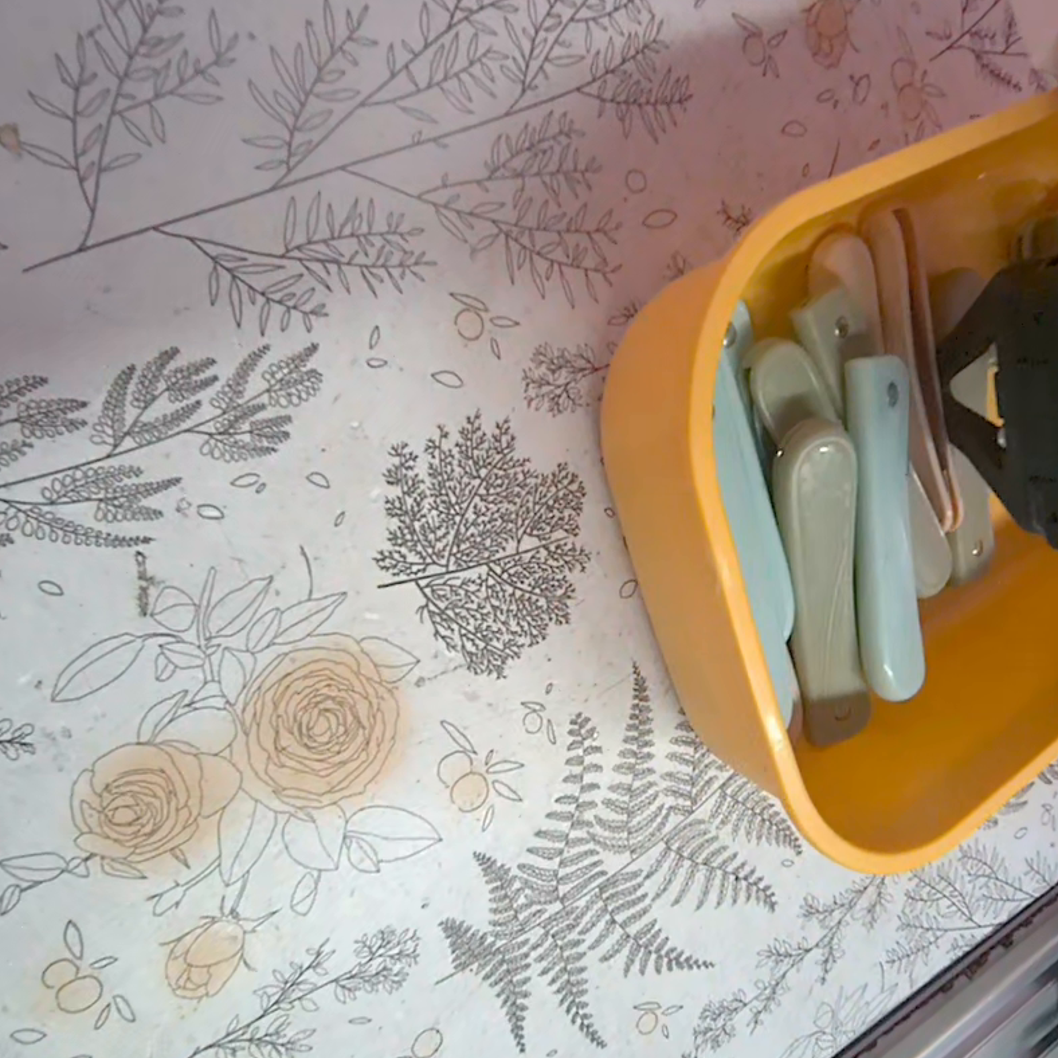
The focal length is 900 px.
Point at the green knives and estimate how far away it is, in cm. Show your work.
Position in the image: (886, 522)
Opposite edges: (873, 356), (894, 701)
Apparent size = sqrt((894 - 873)^2 + (701 - 356)^2) = 346 px
Real size: about 9.6 cm
Distance from the camera = focal length * real size / apparent size = 900 * 9.6 / 346 = 25.0 cm
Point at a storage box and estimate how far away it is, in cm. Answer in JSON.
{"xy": [906, 798], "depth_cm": 26.1}
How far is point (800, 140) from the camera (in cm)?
27.2
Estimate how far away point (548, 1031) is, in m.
0.27
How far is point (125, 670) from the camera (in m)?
0.20
